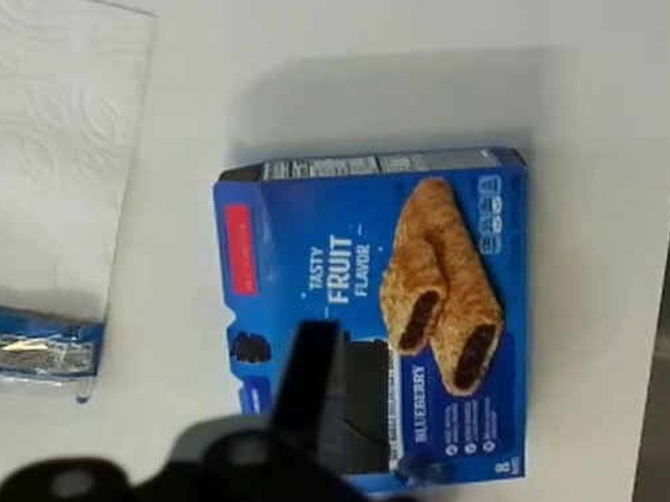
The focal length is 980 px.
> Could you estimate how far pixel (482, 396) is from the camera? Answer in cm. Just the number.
56.0
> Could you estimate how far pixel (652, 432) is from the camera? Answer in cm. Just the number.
152.7
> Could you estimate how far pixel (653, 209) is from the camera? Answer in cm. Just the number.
57.4
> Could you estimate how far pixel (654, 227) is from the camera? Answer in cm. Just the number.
57.8
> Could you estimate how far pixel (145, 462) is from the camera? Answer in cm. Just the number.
61.6
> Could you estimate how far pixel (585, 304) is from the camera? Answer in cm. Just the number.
59.3
